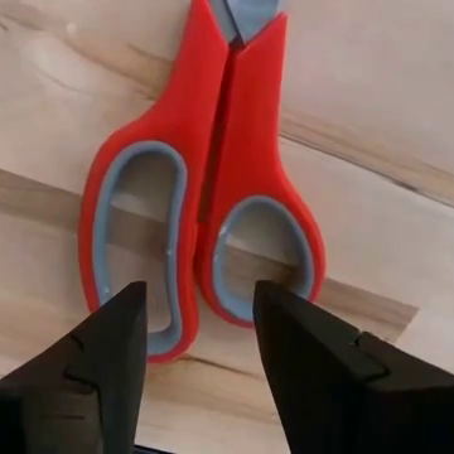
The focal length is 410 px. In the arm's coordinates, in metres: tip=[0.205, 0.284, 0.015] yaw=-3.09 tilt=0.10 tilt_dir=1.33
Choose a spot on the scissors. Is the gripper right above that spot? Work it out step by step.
Scissors: pixel (201, 189)
Spot straight below the gripper: (206, 268)
Error right in the picture ≈ -0.002 m
Error up in the picture ≈ 0.024 m
Picture right, in the arm's axes = (cos(yaw), sin(yaw)) = (cos(-3.09), sin(-3.09)) = (-0.999, -0.052)
Picture up, in the arm's axes = (-sin(yaw), cos(yaw)) = (0.052, -0.999)
Move = error right · picture right + error up · picture up = -0.002 · (-0.999, -0.052) + 0.024 · (0.052, -0.999) = (0.003, -0.024) m
Target = tip + move = (0.205, 0.284) + (0.003, -0.024) = (0.208, 0.260) m
Length of the move = √(0.003² + (-0.024)²) = 0.024 m
Lined up (within 0.02 m)? 0.024 ≥ 0.02, so no
